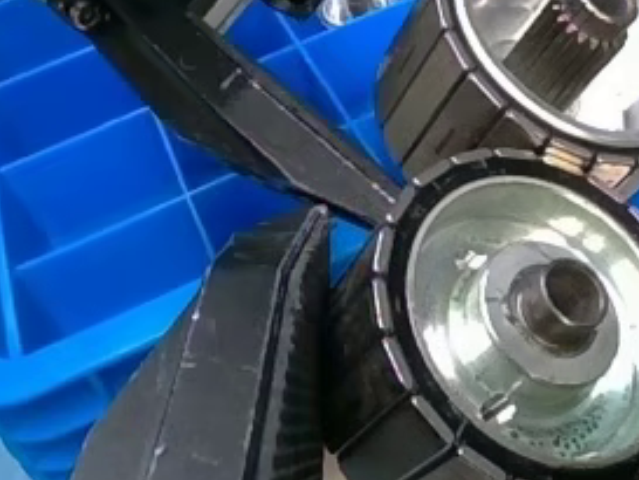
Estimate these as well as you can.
From the viewpoint of this photo, the spot at x=317, y=359 is 0.088 meters away.
The Euclidean distance from the spot at x=129, y=328 to the spot at x=450, y=104 measures 0.119 meters.
As far as I can tell, the spot at x=499, y=265 is 0.086 meters from the camera.
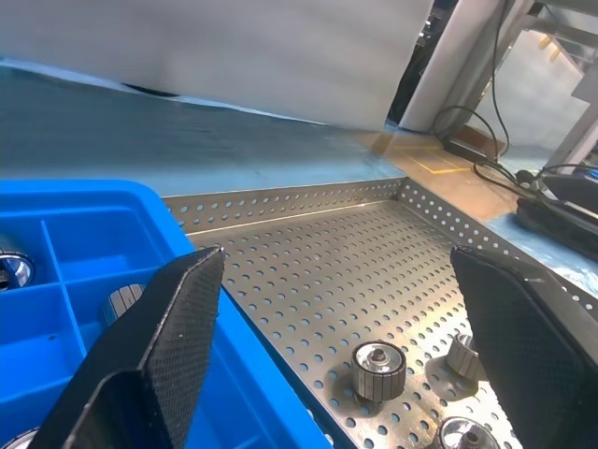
From the viewpoint of this photo, the spot at x=378, y=73 is 0.780 meters away.
The Euclidean distance from the spot at x=434, y=322 to the spot at x=451, y=170 measures 0.602 meters.
As far as I can tell, the spot at x=252, y=291 is 0.274 meters from the camera.
